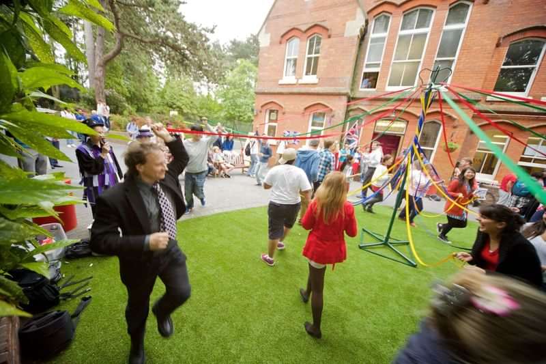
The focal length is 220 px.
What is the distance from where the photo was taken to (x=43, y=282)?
6.94 feet

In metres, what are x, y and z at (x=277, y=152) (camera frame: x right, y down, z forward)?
(0.22, -1.43, 10.62)

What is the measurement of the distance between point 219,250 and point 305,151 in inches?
109

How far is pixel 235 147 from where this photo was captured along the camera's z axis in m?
19.1

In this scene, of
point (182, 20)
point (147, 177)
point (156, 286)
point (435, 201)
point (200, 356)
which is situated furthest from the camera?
point (182, 20)

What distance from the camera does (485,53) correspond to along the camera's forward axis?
25.8 feet

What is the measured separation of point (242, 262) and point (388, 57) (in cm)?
1050

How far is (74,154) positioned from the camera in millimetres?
8211

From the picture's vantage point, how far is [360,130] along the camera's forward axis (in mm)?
10398

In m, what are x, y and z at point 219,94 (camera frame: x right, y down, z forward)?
(-5.87, -9.58, 23.91)

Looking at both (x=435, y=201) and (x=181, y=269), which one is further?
(x=435, y=201)

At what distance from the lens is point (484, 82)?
27.1 ft

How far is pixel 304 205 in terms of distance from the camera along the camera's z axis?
450 centimetres

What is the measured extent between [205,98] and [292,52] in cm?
1819

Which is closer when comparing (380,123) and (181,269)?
(181,269)

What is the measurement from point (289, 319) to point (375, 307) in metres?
1.15

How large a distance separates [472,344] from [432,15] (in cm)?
1181

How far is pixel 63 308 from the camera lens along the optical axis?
7.25 feet

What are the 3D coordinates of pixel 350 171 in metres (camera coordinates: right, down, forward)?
(3.79, -0.53, 10.66)

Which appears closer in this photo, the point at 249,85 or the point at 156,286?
the point at 156,286

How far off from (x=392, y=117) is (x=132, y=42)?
12.9 m

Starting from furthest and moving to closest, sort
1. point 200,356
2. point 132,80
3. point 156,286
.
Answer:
1. point 132,80
2. point 156,286
3. point 200,356

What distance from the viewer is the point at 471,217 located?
7.15 metres
